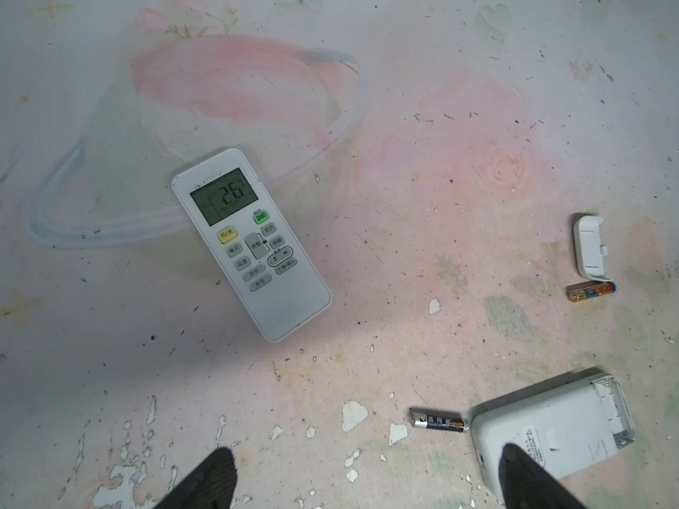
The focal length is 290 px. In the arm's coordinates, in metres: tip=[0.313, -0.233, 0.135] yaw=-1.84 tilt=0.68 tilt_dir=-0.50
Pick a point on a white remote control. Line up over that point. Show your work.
White remote control: at (283, 291)
Spot straight below the gripper: (329, 398)
Offset right in the image ≈ -0.036 m
Offset up in the image ≈ 0.069 m
Image right, in the arm's axes = (cos(yaw), sin(yaw)) = (cos(-1.84), sin(-1.84)) = (-0.266, -0.964)
Image up, in the arm's axes = (-sin(yaw), cos(yaw)) = (0.964, -0.266)
Move = offset right × image right + offset up × image up = -0.036 × (-0.266, -0.964) + 0.069 × (0.964, -0.266) = (0.076, 0.016) m
Target = tip + move = (0.313, -0.233) + (0.076, 0.016) = (0.389, -0.217) m
Distance to move = √(0.076² + 0.016²) = 0.078 m
Lined up before the move (within 0.02 m)? 0.078 ≥ 0.02, so no
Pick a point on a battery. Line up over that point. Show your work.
Battery: at (426, 420)
Spot straight below the gripper: (329, 398)
Offset right in the image ≈ 0.070 m
Offset up in the image ≈ -0.015 m
Image right, in the arm's axes = (cos(yaw), sin(yaw)) = (cos(-1.84), sin(-1.84)) = (-0.266, -0.964)
Image up, in the arm's axes = (-sin(yaw), cos(yaw)) = (0.964, -0.266)
Move = offset right × image right + offset up × image up = 0.070 × (-0.266, -0.964) + (-0.015) × (0.964, -0.266) = (-0.033, -0.063) m
Target = tip + move = (0.313, -0.233) + (-0.033, -0.063) = (0.280, -0.296) m
Distance to move = √((-0.033)² + (-0.063)²) = 0.071 m
Lined up before the move (within 0.02 m)? 0.071 ≥ 0.02, so no
